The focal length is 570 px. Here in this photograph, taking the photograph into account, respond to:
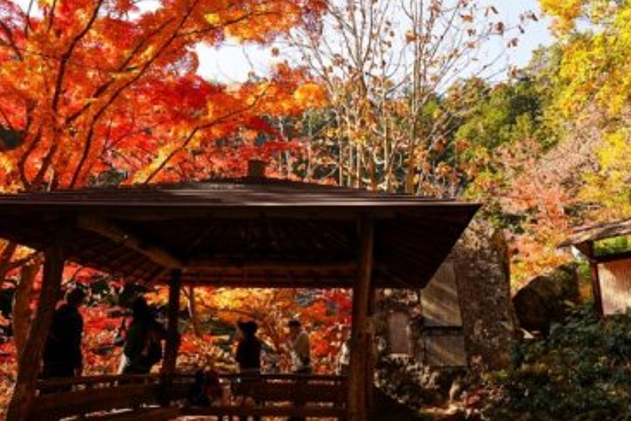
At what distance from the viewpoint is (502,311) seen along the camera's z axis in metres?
10.5

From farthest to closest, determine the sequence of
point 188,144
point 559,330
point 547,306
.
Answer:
1. point 547,306
2. point 188,144
3. point 559,330

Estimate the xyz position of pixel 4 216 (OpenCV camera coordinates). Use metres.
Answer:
(-3.04, 0.04, 5.92)

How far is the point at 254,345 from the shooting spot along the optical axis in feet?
29.8

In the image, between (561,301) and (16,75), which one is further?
(561,301)

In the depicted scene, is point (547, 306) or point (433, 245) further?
point (547, 306)

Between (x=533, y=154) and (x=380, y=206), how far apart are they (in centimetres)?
2082

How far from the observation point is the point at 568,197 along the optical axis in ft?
68.1

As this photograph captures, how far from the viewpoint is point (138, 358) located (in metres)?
7.90

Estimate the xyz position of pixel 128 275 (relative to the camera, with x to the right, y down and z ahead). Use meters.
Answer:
(-2.90, 0.99, 9.33)

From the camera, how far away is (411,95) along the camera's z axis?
11.9 meters

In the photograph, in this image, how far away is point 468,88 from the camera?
12608 millimetres

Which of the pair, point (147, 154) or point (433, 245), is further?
point (147, 154)

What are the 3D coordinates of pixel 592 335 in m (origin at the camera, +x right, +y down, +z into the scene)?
(2.89, 1.29, 5.77)

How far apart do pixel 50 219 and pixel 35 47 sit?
2.66 metres

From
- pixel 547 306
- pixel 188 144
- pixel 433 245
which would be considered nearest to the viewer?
pixel 433 245

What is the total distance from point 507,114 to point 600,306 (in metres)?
21.5

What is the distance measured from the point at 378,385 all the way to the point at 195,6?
22.7ft

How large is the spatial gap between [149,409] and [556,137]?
80.0 ft

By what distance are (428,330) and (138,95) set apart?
6287mm

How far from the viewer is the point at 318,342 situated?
12.8 m

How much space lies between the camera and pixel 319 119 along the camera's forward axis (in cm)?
2442

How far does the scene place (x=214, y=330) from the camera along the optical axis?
20.6 meters
